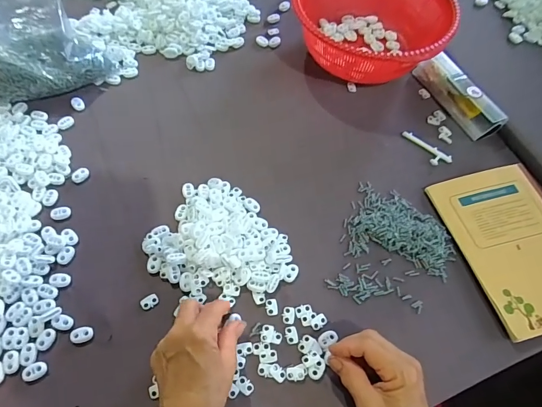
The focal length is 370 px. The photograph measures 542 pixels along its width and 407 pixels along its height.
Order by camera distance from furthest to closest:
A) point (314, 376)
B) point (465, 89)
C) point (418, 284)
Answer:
point (465, 89)
point (418, 284)
point (314, 376)

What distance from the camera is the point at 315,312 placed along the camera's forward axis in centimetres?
40.4

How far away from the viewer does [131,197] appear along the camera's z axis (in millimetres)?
470

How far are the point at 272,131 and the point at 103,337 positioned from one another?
353mm

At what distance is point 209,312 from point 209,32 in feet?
1.59

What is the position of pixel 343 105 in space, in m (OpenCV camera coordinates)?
(0.111, -0.148, 0.592)

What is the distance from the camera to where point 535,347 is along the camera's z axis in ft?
1.32

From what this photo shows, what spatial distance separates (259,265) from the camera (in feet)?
1.38

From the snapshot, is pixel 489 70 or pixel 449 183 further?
pixel 489 70

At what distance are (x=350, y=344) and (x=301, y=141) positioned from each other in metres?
0.30

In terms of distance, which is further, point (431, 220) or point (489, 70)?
point (489, 70)

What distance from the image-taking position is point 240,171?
1.664ft

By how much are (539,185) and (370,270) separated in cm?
27.5

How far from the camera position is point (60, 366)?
1.172 ft

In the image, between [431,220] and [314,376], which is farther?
[431,220]

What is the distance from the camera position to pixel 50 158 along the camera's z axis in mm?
482

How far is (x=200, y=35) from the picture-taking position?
24.61 inches

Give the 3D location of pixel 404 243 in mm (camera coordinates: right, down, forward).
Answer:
(162, 51, 456)

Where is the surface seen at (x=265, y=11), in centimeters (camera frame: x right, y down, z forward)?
(-1.0, -33.9, 70.0)

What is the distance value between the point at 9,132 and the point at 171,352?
1.291ft

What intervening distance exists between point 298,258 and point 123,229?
0.21 metres

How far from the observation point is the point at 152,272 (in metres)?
0.41

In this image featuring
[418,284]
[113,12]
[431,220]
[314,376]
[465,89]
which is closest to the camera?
[314,376]
